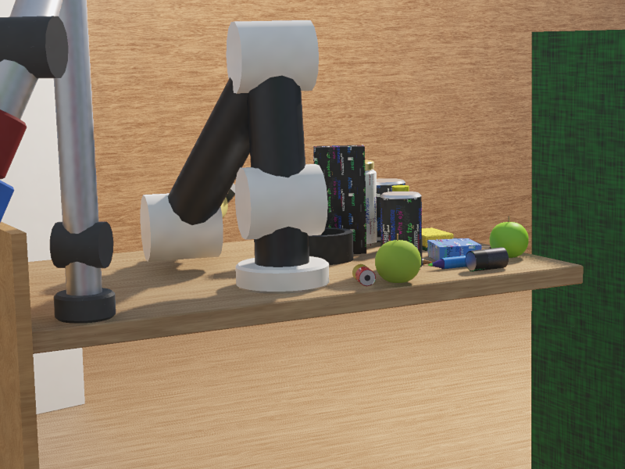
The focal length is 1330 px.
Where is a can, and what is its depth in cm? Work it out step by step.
Location: (401, 218)
Opposite edges: (380, 229), (421, 229)
Apparent size = 421 − 380 = 41 px
Physical size ≈ 6.4 cm
Depth = focal length × physical size / apparent size = 1330 × 6.4 / 41 = 207.6 cm
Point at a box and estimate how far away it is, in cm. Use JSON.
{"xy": [345, 189], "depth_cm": 228.7}
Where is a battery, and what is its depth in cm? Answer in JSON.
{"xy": [363, 275], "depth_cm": 200.0}
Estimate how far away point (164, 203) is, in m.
2.12
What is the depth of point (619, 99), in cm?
251.3
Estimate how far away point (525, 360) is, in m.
4.48
